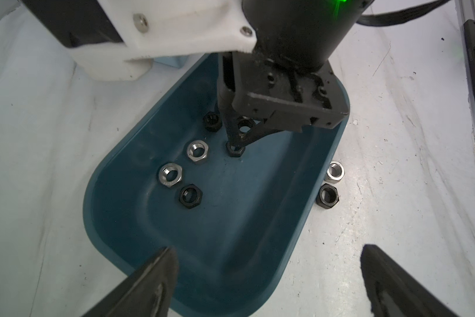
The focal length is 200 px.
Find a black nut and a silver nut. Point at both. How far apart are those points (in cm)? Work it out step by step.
Black nut: at (189, 194), depth: about 21.0 cm
Silver nut: at (164, 174), depth: about 21.1 cm
Difference across the image: about 3.5 cm
Depth difference = 21.1 - 21.0 = 0.1 cm
Straight-line distance = sqrt(difference across the image^2 + depth difference^2) = sqrt(3.5^2 + 0.1^2) = 3.5 cm
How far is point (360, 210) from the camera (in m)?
0.233
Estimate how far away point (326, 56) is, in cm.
10.9
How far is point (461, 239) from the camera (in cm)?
23.8
